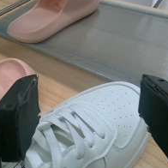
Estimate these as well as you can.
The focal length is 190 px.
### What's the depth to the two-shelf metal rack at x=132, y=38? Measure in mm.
382mm or so.

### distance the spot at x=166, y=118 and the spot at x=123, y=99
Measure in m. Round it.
I get 0.13m.

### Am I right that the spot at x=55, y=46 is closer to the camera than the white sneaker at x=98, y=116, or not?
No

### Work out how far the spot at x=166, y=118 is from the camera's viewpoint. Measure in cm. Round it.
It's roughly 8cm from the lens.

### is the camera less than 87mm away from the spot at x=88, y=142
No

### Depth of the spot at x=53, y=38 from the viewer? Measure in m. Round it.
About 0.39m.

